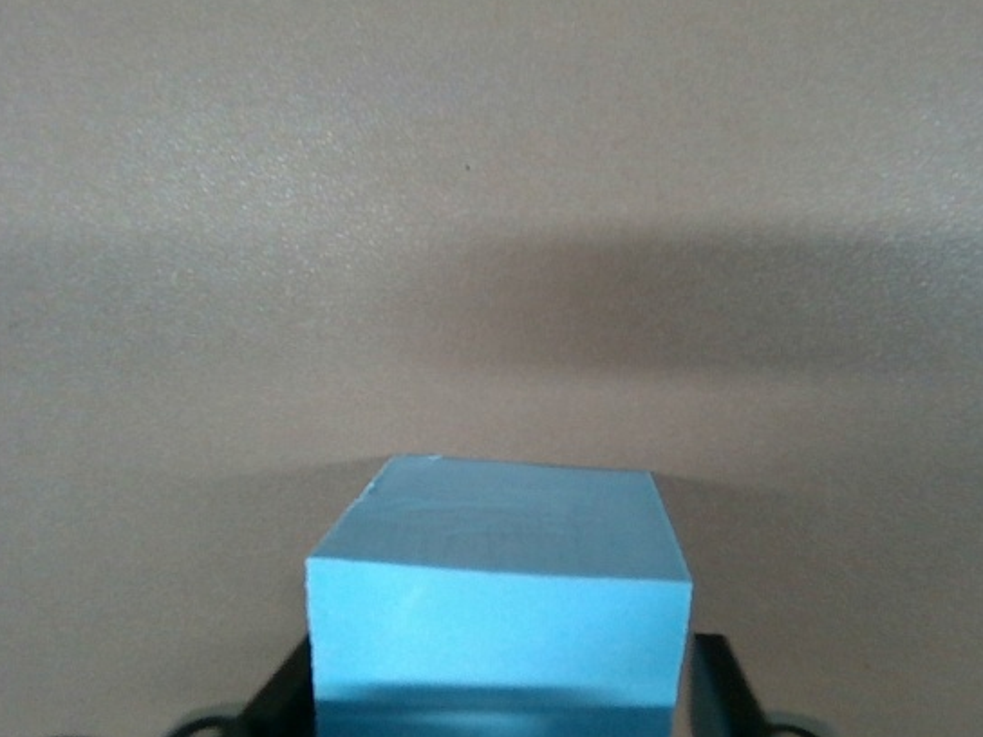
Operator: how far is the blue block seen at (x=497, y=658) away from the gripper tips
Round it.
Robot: Something like 0.06 m.
